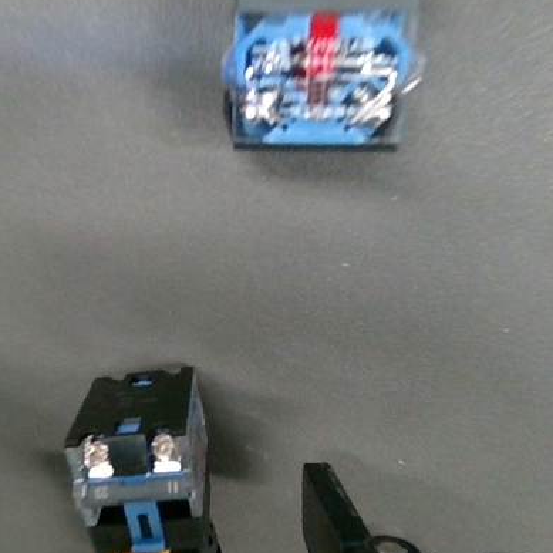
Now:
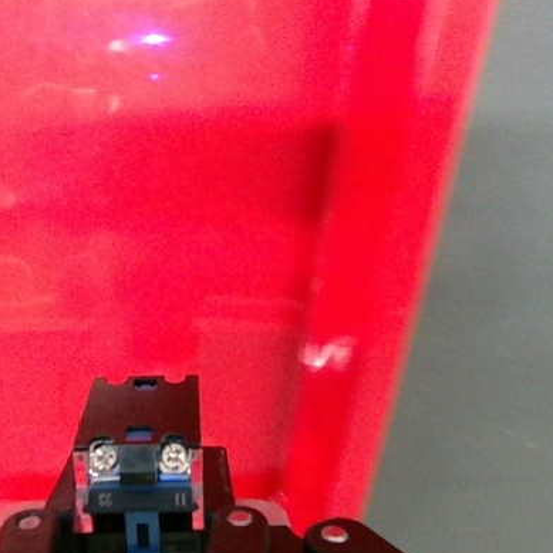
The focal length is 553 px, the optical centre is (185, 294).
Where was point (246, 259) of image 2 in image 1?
out of view
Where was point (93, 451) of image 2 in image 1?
moved
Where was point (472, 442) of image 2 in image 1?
out of view
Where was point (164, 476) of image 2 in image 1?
moved
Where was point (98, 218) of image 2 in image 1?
out of view
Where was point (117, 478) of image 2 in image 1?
moved
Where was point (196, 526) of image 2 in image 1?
moved
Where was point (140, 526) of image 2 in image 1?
moved
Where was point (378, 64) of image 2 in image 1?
out of view
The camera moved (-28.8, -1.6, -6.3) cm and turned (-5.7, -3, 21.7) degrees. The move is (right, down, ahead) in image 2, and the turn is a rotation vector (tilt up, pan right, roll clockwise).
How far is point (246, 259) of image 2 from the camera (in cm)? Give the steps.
Match in image 1: out of view, so can't triangulate
Depth ≈ 19.2 cm
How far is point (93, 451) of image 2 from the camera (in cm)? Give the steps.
Match in image 1: it moved, so can't triangulate
Depth ≈ 11.7 cm
